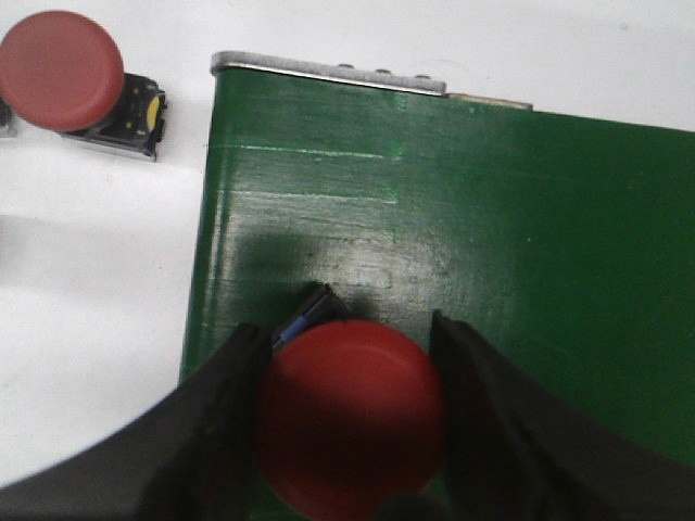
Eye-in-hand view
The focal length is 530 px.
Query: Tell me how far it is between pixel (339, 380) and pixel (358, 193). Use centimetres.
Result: 9.0 cm
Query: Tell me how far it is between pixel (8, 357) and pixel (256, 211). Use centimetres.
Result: 14.3 cm
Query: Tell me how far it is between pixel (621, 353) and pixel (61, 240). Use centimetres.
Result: 23.4 cm
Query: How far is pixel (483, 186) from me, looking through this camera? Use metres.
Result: 0.189 m
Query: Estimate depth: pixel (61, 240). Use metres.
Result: 0.239 m
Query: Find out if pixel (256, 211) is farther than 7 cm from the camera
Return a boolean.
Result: True
